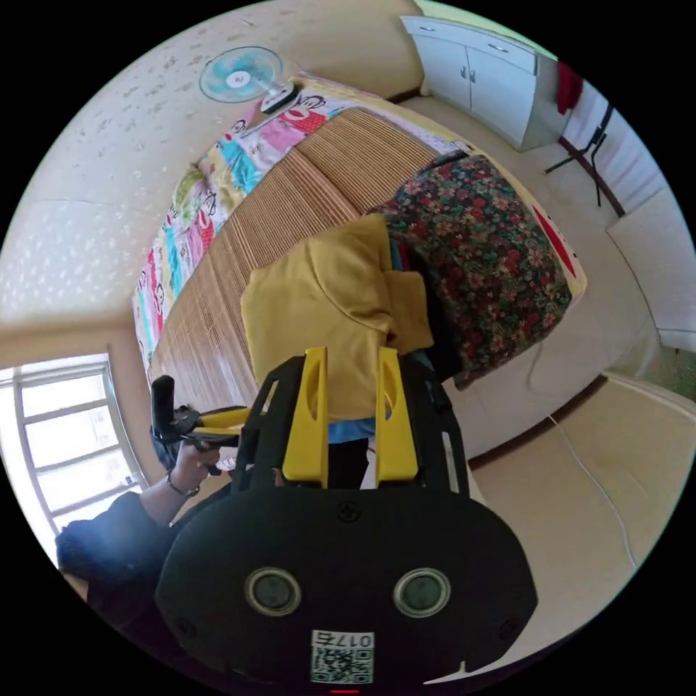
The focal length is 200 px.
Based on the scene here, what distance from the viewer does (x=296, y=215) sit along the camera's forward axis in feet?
1.50

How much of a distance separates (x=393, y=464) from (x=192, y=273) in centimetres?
105.3

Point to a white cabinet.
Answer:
(478,64)

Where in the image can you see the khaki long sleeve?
(320, 312)

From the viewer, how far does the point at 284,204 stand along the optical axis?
46.9cm

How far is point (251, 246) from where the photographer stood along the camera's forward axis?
0.54m

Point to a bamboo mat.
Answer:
(291, 196)

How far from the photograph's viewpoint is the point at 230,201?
1.874ft

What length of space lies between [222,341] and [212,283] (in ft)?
0.77

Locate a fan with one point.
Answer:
(238,72)

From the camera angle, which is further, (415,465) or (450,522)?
(415,465)

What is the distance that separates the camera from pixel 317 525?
40mm

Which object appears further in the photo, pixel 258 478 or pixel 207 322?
pixel 207 322

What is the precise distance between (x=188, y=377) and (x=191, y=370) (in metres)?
0.05

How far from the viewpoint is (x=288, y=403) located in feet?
0.27

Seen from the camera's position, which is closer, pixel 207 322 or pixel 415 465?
pixel 415 465

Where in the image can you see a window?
(64,428)

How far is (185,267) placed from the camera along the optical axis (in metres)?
0.75

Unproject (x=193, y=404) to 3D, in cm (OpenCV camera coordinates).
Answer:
(-74.3, 24.1, 78.6)

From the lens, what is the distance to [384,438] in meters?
0.07

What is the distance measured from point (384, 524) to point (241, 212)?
2.741 feet

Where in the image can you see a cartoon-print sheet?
(188, 209)

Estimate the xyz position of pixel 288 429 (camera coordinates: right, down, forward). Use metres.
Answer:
(-0.023, 0.029, 0.072)
